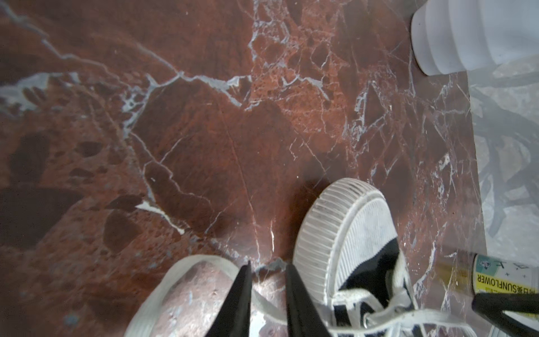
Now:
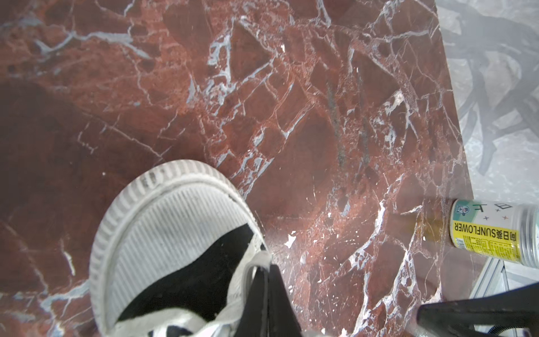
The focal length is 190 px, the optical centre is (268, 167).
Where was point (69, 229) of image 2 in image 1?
[276, 214]
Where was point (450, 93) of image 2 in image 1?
[475, 162]
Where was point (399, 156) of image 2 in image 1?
[445, 206]
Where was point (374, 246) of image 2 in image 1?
[427, 280]
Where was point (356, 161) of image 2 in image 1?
[422, 203]
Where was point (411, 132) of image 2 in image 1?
[452, 188]
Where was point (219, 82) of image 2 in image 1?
[358, 124]
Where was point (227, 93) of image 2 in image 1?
[361, 133]
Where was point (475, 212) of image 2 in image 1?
[497, 268]
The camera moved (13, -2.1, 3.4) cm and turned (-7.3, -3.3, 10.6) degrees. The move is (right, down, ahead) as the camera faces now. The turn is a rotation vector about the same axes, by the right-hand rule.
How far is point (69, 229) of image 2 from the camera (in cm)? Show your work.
In image 1: (276, 214)
Lens distortion: small
Without the rotation = (276, 214) rotated by (7.3, 3.3, -10.6) degrees = (293, 186)
Disparity in x = 293 − 69 = 224 px
Pixels from centre = 293 − 268 = 25 px
Depth = (focal length × move right − pixels from centre × move ahead) ÷ disparity = (190 × 13 − 25 × 3.4) ÷ 224 = (2470 − 85) ÷ 224 = 2385 ÷ 224 = 10.6 cm
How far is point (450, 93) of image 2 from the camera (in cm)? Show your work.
In image 1: (475, 162)
Lens distortion: small
Without the rotation = (475, 162) rotated by (7.3, 3.3, -10.6) degrees = (499, 93)
Disparity in x = 499 − 450 = 49 px
Pixels from centre = 499 − 268 = 231 px
Depth = (focal length × move right − pixels from centre × move ahead) ÷ disparity = (190 × 13 − 231 × 3.4) ÷ 49 = (2470 − 785.4) ÷ 49 = 1684.6 ÷ 49 = 34.4 cm
